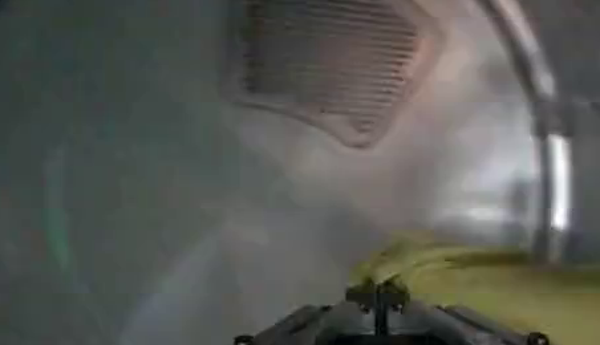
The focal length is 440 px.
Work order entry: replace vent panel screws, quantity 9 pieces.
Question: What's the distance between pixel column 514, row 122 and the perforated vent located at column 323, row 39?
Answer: about 0.120m

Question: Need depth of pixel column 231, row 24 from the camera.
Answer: about 0.253m

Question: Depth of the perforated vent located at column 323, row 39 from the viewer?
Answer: about 0.249m

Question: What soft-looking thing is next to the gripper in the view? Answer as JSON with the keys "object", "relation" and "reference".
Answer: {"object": "yellow-green cloth", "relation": "next to", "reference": "gripper"}

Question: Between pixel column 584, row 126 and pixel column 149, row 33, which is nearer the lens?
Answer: pixel column 584, row 126

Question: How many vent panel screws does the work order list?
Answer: The work order lists 9 pieces.

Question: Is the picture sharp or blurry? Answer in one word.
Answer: Blurry

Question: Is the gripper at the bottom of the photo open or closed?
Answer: It looks closed.

